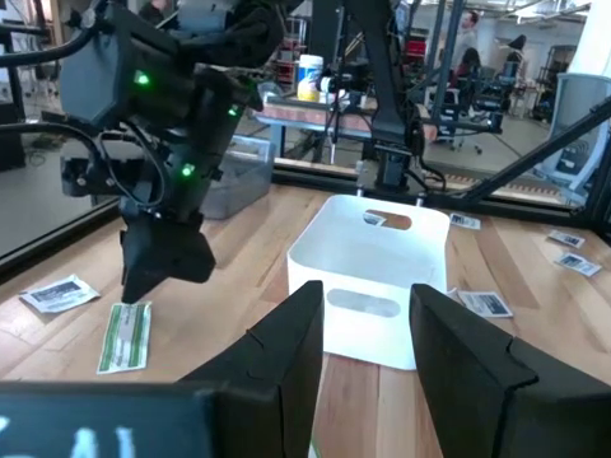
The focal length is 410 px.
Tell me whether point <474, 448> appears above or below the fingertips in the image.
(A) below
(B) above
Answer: A
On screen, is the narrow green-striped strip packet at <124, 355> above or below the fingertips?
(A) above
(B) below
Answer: B
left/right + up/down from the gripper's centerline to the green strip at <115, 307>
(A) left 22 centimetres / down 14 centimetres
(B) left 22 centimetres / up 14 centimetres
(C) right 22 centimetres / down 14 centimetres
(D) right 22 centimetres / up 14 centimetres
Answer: A
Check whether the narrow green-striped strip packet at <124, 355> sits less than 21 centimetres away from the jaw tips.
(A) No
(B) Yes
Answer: A
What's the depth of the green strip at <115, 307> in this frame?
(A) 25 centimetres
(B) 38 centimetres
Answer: B
